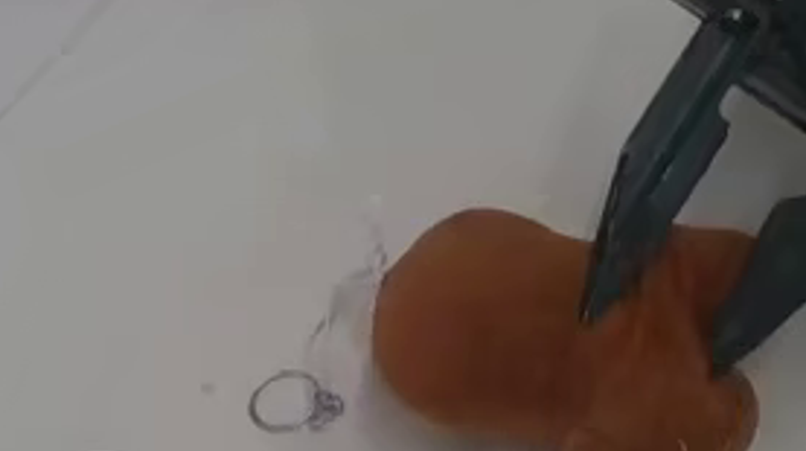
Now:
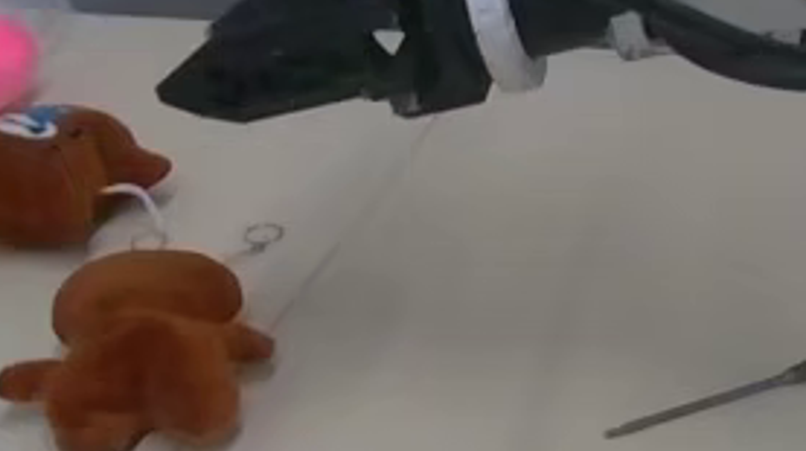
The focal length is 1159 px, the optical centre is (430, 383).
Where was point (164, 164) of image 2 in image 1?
out of view
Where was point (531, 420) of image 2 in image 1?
out of view
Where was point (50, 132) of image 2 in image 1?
out of view
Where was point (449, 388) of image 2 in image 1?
out of view
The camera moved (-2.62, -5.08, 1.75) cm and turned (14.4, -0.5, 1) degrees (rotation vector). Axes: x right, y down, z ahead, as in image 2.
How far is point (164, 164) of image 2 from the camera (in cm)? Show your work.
Match in image 1: out of view, so can't triangulate
Depth by eye ≈ 56.5 cm
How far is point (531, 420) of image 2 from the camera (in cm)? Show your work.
Match in image 1: out of view, so can't triangulate
Depth by eye ≈ 41.7 cm
